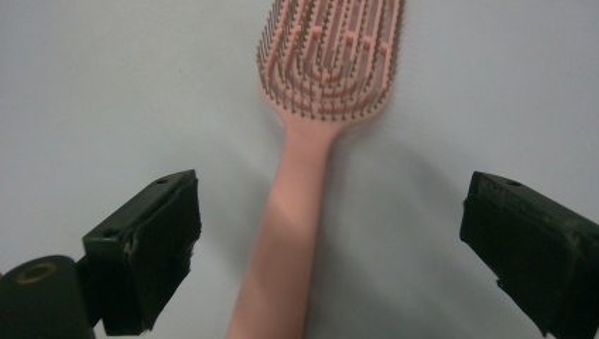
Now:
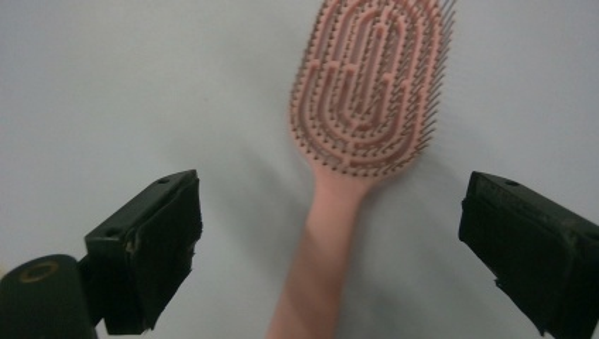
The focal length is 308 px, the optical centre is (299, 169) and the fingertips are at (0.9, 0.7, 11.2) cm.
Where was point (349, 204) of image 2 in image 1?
[320, 146]
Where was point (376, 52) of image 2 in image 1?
[339, 15]
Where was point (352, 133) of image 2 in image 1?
[320, 84]
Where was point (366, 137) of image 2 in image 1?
[333, 87]
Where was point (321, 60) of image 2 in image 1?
[288, 25]
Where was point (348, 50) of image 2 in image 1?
[312, 14]
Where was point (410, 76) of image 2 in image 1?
[374, 33]
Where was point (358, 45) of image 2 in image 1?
[321, 9]
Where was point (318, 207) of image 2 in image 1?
[289, 152]
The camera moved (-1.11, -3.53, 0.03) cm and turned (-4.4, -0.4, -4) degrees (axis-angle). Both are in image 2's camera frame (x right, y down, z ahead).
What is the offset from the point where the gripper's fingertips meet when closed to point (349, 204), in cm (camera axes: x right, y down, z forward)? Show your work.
Same point in image 1: (320, 146)
Lens distortion: small
Without the rotation = (320, 146) rotated by (4.4, 0.4, 4) degrees = (325, 124)
Disparity in y = 124 - 204 = -80 px
Pixels from centre = 124 - 169 = -45 px
Depth = (focal length * move down - pixels from centre * move ahead) / disparity = (308 * (-3.53) - (-45) * 0.03) / (-80) = (-1087.24 - (-1.35)) / (-80) = -1085.89 / (-80) = 13.6 cm
Right of the camera = (x - centre x) * depth / focal length = (349 - 299) * 13.6 / 308 = 2.2 cm
Down from the camera = (y - centre y) * depth / focal length = (204 - 169) * 13.6 / 308 = 1.5 cm
From the fingertips = (right, down, depth) - fingertips = (2.2, 1.5, 13.6) - (0.9, 0.7, 11.2) = (1.3, 0.8, 2.4) cm
Between the fingers? no
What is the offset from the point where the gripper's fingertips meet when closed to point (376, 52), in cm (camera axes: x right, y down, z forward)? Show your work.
Same point in image 1: (339, 15)
Lens distortion: small
Without the rotation = (339, 15) rotated by (4.4, 0.4, 4) degrees = (355, -13)
Disparity in y = -13 - 52 = -65 px
Pixels from centre = -13 - 169 = -182 px
Depth = (focal length * move down - pixels from centre * move ahead) / disparity = (308 * (-3.53) - (-182) * 0.03) / (-65) = (-1087.24 - (-5.46)) / (-65) = -1081.78 / (-65) = 16.6 cm
Right of the camera = (x - centre x) * depth / focal length = (376 - 299) * 16.6 / 308 = 4.2 cm
Down from the camera = (y - centre y) * depth / focal length = (52 - 169) * 16.6 / 308 = -6.3 cm
From the fingertips = (right, down, depth) - fingertips = (4.2, -6.3, 16.6) - (0.9, 0.7, 11.2) = (3.3, -7.0, 5.4) cm
Between the fingers? no
